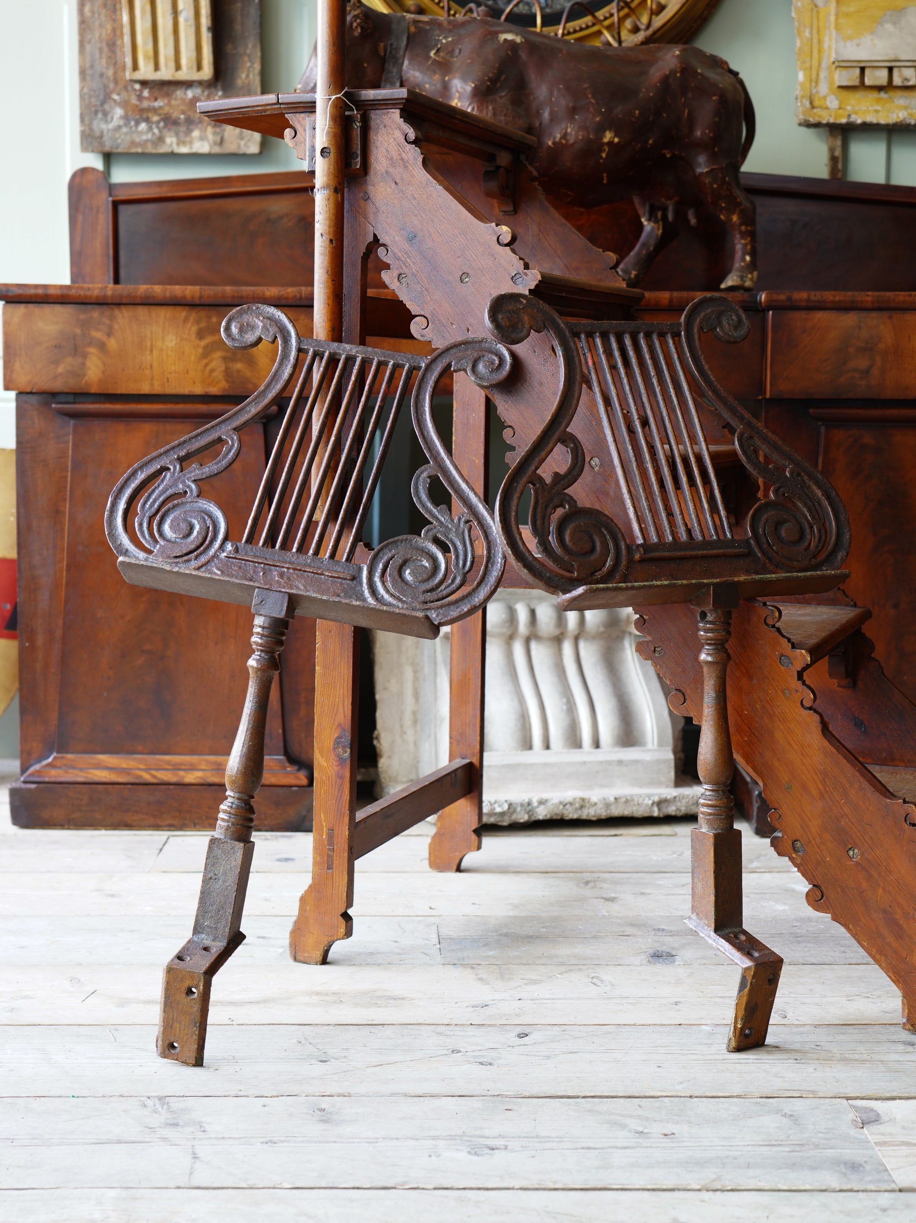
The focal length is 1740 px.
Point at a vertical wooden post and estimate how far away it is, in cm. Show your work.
Pixel: (466, 652)
Edges: (459, 869), (474, 384)
Span in the image = sqrt((474 - 459)^2 + (869 - 384)^2) = 485 px
True span ≈ 75.7 cm
Distance = focal length * true span / span in the image = 1740 * 75.7 / 485 = 271.6 cm
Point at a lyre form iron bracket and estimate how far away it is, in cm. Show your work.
Pixel: (670, 546)
Edges: (622, 325), (762, 1041)
Span in the image = sqrt((762 - 622)^2 + (1041 - 325)^2) = 730 px
True span ≈ 88.1 cm
Distance = focal length * true span / span in the image = 1740 * 88.1 / 730 = 210.0 cm
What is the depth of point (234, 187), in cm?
324.5
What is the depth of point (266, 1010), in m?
2.168
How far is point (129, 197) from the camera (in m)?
3.237
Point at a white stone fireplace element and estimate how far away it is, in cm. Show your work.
Pixel: (540, 714)
Edges: (375, 678), (677, 746)
Span in the image = sqrt((677 - 375)^2 + (746 - 678)^2) = 310 px
True span ≈ 54.4 cm
Distance = focal length * true span / span in the image = 1740 * 54.4 / 310 = 305.3 cm
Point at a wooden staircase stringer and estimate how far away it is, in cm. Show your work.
Pixel: (467, 283)
Edges: (368, 114), (625, 517)
Span in the image = sqrt((625 - 368)^2 + (517 - 114)^2) = 478 px
True span ≈ 59.3 cm
Distance = focal length * true span / span in the image = 1740 * 59.3 / 478 = 215.9 cm
